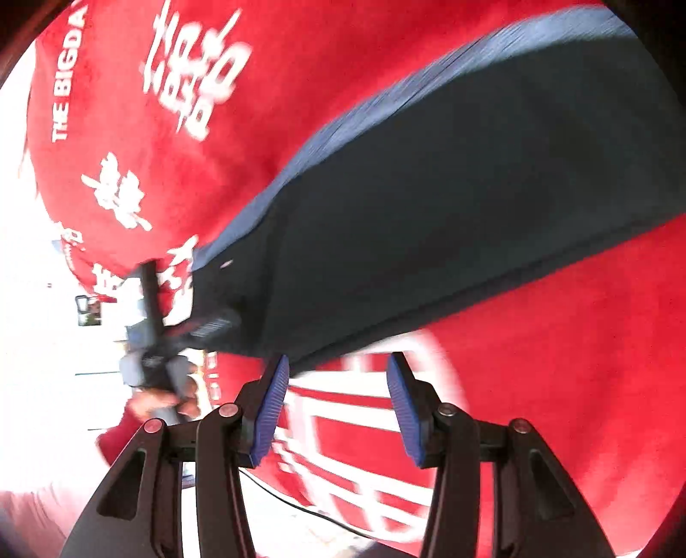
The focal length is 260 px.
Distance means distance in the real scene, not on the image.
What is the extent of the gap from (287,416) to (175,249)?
1.689 feet

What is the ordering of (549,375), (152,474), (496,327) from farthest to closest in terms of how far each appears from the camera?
(496,327) → (549,375) → (152,474)

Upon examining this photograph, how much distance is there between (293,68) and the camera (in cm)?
18.4

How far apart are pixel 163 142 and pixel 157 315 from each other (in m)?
0.247

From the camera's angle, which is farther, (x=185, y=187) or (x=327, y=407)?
(x=185, y=187)

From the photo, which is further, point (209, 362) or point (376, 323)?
point (209, 362)

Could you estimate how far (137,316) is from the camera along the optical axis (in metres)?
0.206

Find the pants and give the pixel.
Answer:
(450, 193)

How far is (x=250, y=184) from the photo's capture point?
359 mm

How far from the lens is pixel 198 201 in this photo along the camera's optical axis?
1.267 feet

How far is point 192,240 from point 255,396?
0.533m

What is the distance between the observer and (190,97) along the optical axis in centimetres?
19.8

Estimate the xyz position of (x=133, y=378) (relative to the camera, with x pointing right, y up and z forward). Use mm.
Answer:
(-210, -89, 201)

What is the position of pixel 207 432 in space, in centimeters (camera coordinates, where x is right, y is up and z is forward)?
(-4.0, -4.3, 6.6)

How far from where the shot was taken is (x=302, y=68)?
18.6 cm

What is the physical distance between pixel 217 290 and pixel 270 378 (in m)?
0.290

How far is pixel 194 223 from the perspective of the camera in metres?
0.448

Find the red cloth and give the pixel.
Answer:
(579, 344)

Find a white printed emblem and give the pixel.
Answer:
(365,429)

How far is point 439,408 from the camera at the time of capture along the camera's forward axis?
0.250 feet
